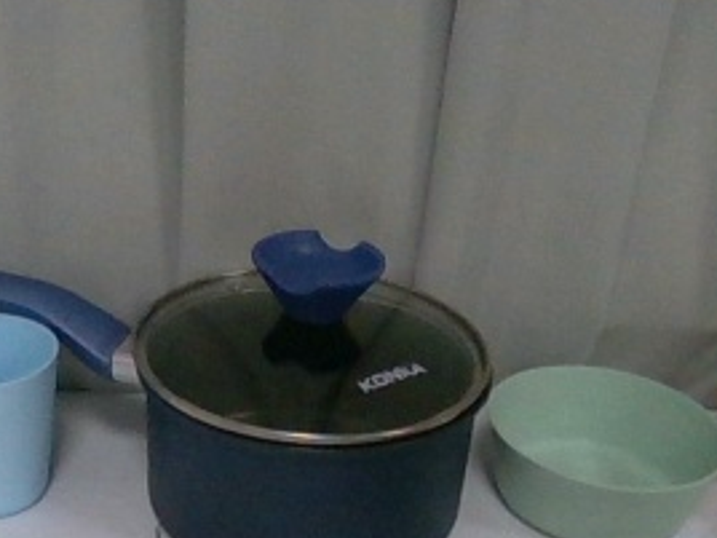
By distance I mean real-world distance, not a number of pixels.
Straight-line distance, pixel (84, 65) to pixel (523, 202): 23.6 cm.
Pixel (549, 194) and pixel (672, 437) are 14.9 cm apart.
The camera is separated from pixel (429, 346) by 52.2 cm.
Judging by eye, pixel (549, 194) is 58.5 cm from the camera.
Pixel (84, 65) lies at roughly 52.7 cm from the camera.
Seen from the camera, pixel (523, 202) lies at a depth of 58.6 cm.
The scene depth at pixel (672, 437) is 60.2 cm.
